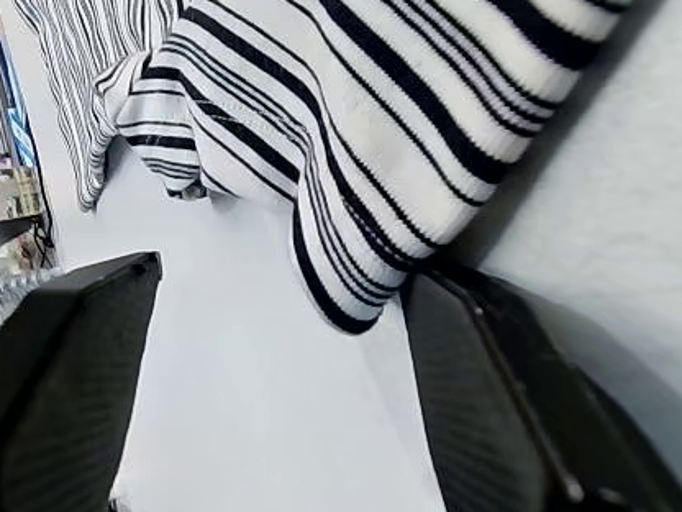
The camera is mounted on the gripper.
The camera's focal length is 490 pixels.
distance from camera to the surface at (51,396) = 58mm
distance camera to the surface at (97,201) = 324mm
camera depth of the surface at (56,347) = 60mm
camera-to-surface at (594,59) distance = 67mm
true distance the surface at (294,158) to the surface at (97,201) = 271mm
the surface at (502,4) / the surface at (594,59) distance = 14mm
